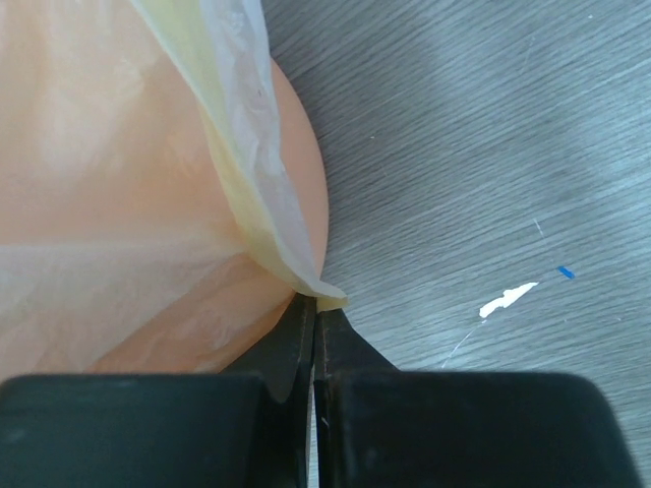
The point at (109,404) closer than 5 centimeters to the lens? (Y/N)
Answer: Y.
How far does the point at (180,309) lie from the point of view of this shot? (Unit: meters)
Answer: Approximately 0.200 meters.
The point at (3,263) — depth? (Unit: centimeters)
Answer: Approximately 22.5 centimeters.
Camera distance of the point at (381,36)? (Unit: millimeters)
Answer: Approximately 190 millimeters.
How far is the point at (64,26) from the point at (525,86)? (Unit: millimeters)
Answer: Approximately 217 millimeters.
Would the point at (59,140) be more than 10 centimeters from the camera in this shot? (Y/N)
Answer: Y.
